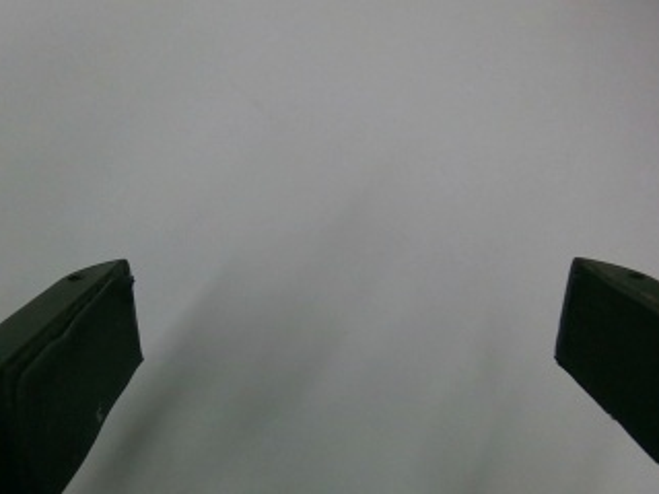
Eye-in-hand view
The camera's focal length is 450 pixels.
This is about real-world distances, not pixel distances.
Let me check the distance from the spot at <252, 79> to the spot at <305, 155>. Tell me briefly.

Roughly 35 mm in a straight line.

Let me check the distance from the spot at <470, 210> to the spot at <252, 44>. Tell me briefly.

Roughly 103 mm in a straight line.

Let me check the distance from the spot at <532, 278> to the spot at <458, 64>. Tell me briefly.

Roughly 92 mm in a straight line.

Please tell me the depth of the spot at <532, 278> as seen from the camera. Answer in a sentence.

The camera is 168 mm from the spot at <532, 278>.

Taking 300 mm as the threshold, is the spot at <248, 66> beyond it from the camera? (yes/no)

no

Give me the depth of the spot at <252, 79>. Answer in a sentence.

I'd say 162 mm.

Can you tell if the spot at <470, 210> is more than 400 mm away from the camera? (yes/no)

no

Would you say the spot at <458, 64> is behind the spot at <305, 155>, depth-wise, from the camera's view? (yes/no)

yes

